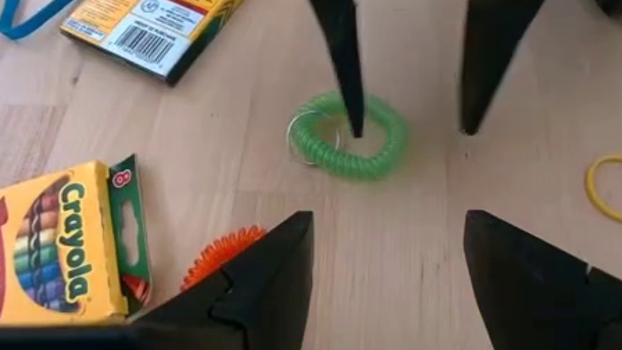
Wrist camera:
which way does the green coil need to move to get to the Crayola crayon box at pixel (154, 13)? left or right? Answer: left
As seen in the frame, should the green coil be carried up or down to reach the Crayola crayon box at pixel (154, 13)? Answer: up
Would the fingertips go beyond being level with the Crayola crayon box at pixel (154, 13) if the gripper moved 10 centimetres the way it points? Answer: No
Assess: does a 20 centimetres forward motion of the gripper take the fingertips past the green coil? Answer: Yes
